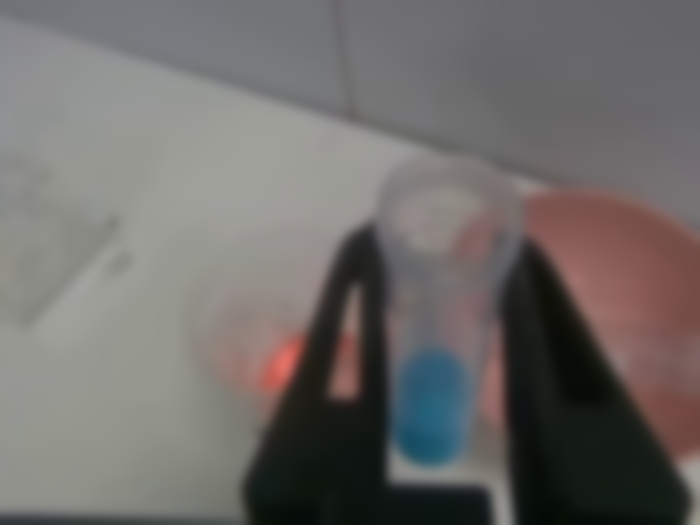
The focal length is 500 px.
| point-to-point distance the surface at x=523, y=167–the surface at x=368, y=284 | 0.295 m |
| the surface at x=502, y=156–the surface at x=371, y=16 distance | 0.136 m |
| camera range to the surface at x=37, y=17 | 0.548 m |
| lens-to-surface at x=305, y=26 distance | 0.372 m |
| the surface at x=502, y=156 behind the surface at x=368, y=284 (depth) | 0.258 m |
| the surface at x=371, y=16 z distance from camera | 0.333 m |
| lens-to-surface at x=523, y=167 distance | 0.363 m |
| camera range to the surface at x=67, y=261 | 0.366 m |
